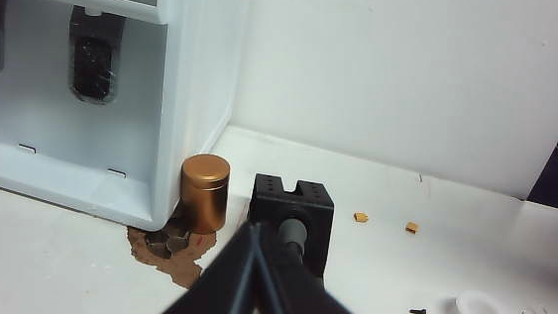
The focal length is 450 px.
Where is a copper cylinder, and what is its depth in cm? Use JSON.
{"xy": [204, 170], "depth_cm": 42.5}
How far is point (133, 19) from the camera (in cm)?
35.2
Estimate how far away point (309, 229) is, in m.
0.378
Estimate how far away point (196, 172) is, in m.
0.420
